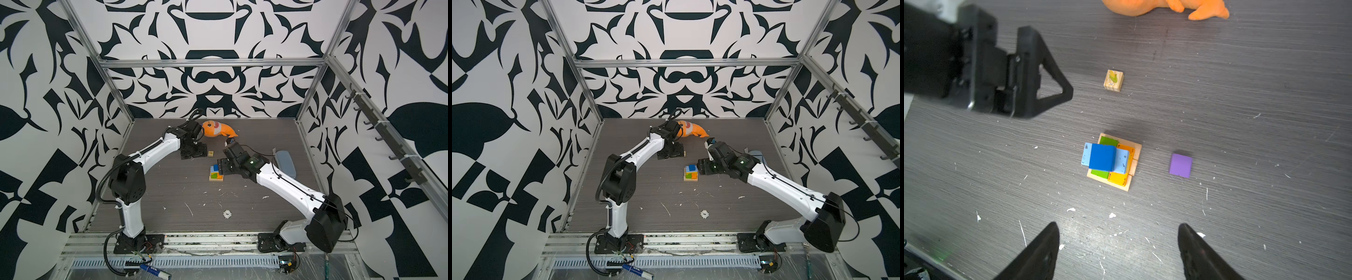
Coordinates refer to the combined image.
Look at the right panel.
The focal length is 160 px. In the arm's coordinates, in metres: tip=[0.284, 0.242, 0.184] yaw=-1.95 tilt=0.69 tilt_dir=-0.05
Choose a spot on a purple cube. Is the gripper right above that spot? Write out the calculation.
Purple cube: pixel (1181, 165)
Going straight down, the gripper lands at: (1143, 193)
Error right in the picture ~ 0.059 m
Error up in the picture ~ 0.041 m
Picture right, in the arm's axes = (cos(yaw), sin(yaw)) = (cos(-1.95), sin(-1.95)) = (-0.370, -0.929)
Picture up, in the arm's axes = (-sin(yaw), cos(yaw)) = (0.929, -0.370)
Move = error right * picture right + error up * picture up = 0.059 * (-0.370, -0.929) + 0.041 * (0.929, -0.370) = (0.016, -0.070) m
Goal = tip + move = (0.284, 0.242) + (0.016, -0.070) = (0.300, 0.172) m
Length of the move = sqrt(0.016**2 + (-0.070)**2) = 0.072 m
Lined up (within 0.02 m)? 0.072 >= 0.02, so no
